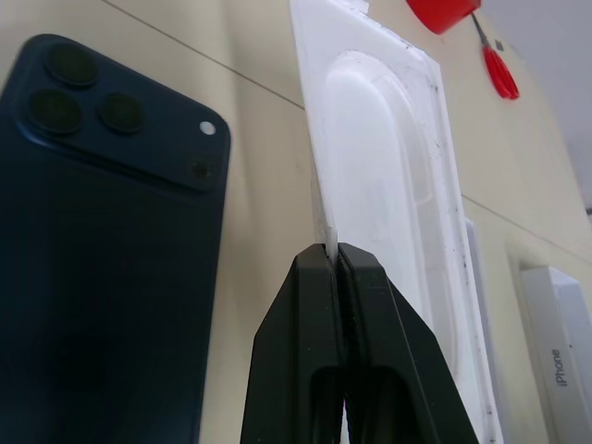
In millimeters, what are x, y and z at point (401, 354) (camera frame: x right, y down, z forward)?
(18, 22, 60)

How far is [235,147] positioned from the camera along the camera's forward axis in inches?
6.74

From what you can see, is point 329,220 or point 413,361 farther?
point 329,220

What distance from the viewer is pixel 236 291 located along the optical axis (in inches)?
5.90

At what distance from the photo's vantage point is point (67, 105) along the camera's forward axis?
0.122 m

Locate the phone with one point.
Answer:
(101, 269)

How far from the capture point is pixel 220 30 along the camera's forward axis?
19.2 centimetres

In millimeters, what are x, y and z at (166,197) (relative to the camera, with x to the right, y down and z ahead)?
(-49, -10, 138)

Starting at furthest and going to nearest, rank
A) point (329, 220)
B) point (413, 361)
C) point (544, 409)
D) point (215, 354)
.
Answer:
1. point (544, 409)
2. point (215, 354)
3. point (329, 220)
4. point (413, 361)

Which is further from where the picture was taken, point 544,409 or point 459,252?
point 544,409

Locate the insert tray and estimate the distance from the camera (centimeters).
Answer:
(389, 214), 14.9 centimeters

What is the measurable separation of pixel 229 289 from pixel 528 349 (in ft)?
1.056

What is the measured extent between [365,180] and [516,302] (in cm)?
28.9

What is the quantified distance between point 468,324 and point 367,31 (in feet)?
0.434

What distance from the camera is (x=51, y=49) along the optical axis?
0.406 feet

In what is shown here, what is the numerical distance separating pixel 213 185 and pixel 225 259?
0.102 ft

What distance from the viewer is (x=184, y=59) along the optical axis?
17.2 cm

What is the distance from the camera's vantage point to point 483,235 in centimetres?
33.9

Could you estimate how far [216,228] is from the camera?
146 mm
